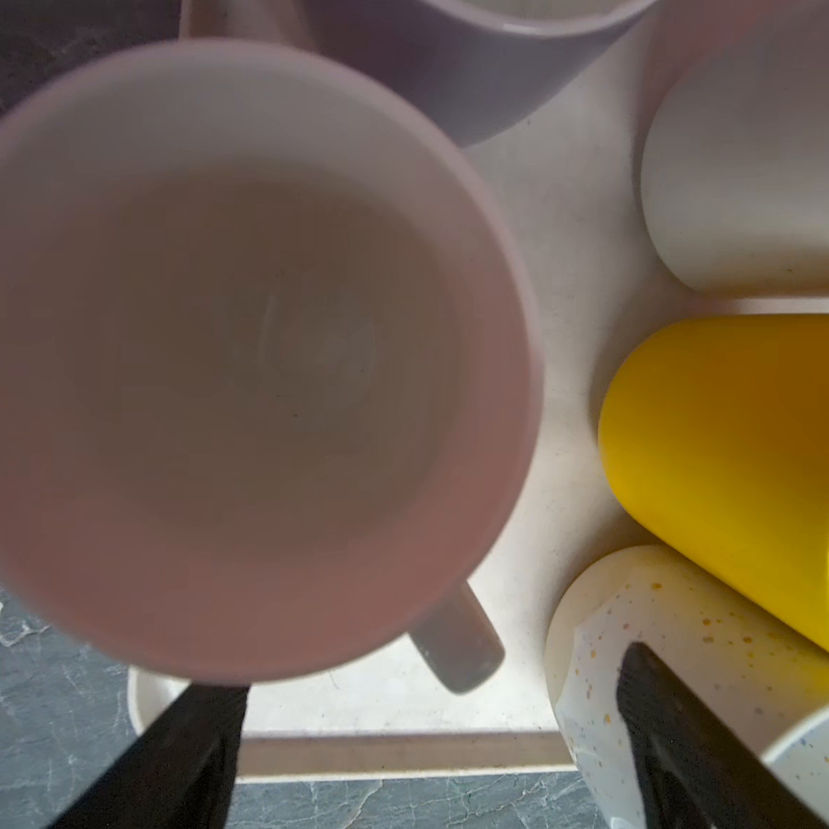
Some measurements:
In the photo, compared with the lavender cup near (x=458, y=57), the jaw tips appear lower.
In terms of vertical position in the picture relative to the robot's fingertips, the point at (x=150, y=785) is further down.
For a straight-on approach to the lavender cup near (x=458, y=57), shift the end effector 5 millimeters right and 101 millimeters up.
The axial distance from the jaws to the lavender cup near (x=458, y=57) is 46 millimeters.
